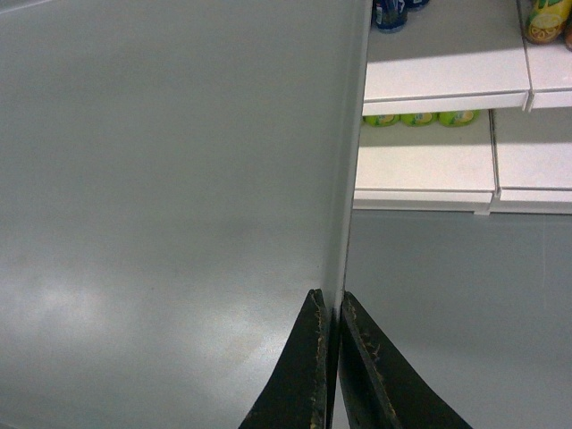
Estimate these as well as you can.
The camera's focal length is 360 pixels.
distance from the surface at <222, 21> to the surface at <128, 203> is roughly 0.093 m
The camera is separated from the surface at <216, 273> by 0.121 m.
Measured from the camera, the surface at <44, 204> is 0.161 m away.
Of the surface at <128, 203> and the surface at <73, 394>, the lower depth value goes to the surface at <73, 394>.
